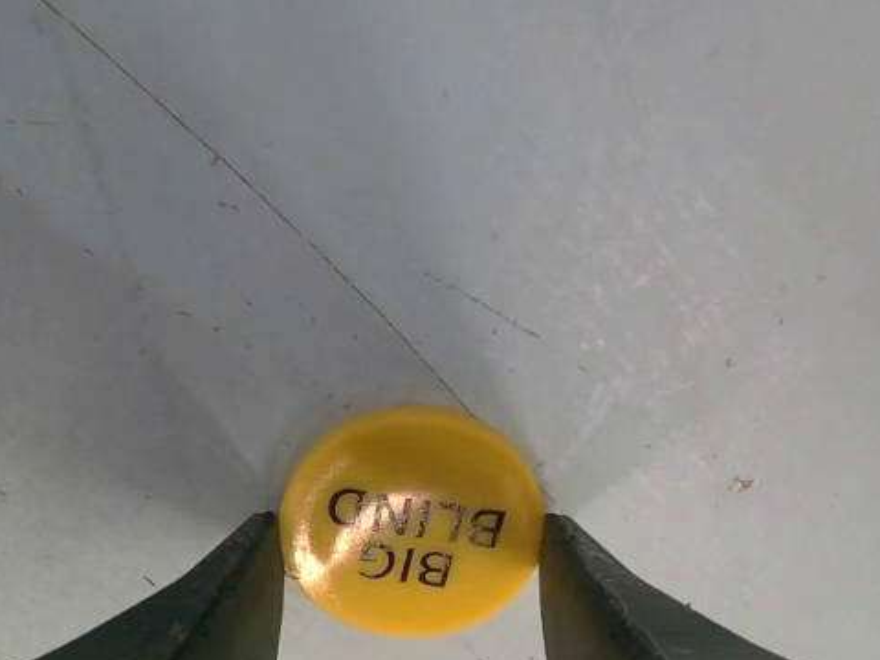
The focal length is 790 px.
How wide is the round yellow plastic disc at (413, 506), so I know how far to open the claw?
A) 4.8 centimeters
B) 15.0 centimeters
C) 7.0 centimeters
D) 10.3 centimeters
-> A) 4.8 centimeters
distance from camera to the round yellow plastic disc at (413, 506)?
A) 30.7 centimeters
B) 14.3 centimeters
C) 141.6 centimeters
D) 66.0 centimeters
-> B) 14.3 centimeters
